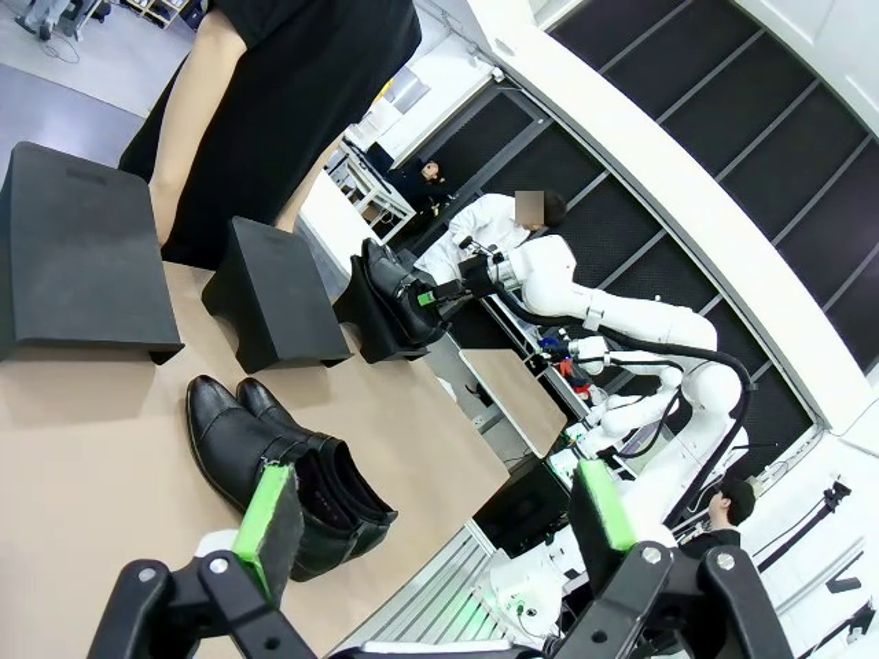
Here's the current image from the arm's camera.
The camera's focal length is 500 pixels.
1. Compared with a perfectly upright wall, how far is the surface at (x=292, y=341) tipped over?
76°
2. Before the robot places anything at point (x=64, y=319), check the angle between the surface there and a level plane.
14°
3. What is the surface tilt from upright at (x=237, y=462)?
29°
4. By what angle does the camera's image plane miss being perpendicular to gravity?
76°
